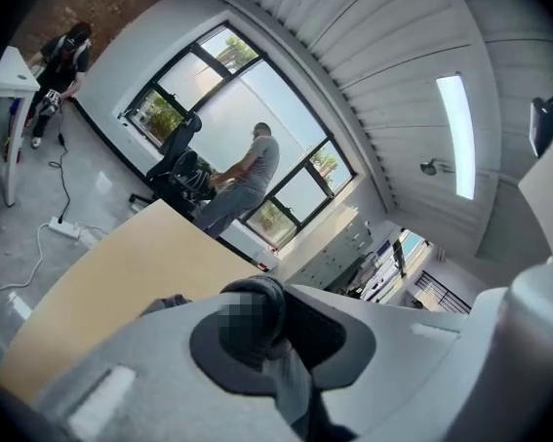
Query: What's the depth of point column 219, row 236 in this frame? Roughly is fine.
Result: In this image, the depth of point column 219, row 236 is roughly 210 centimeters.
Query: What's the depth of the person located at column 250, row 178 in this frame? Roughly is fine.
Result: In this image, the depth of the person located at column 250, row 178 is roughly 123 centimeters.
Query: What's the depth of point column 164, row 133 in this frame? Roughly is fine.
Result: In this image, the depth of point column 164, row 133 is roughly 161 centimeters.
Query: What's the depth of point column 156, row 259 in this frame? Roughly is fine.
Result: In this image, the depth of point column 156, row 259 is roughly 35 centimeters.
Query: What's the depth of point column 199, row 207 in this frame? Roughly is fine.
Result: In this image, the depth of point column 199, row 207 is roughly 142 centimeters.
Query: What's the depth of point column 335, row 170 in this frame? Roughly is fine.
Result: In this image, the depth of point column 335, row 170 is roughly 249 centimeters.
